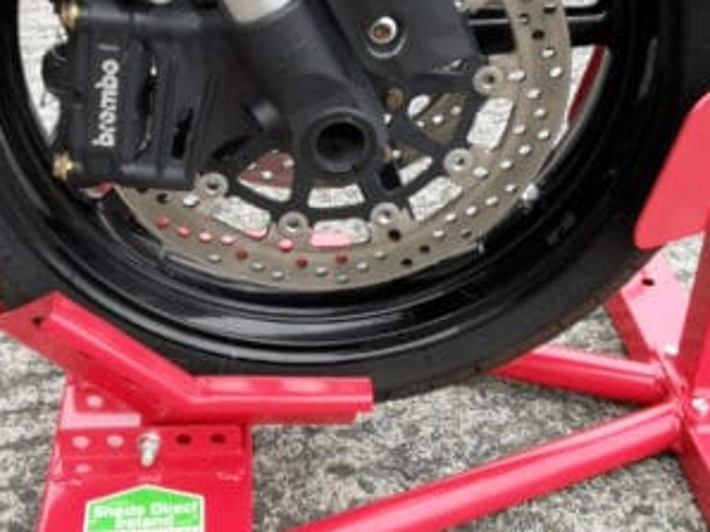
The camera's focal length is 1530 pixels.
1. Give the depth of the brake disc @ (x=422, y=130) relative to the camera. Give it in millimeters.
1001
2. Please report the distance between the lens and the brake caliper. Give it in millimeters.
923
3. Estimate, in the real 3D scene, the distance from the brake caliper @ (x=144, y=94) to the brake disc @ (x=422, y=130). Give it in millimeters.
189
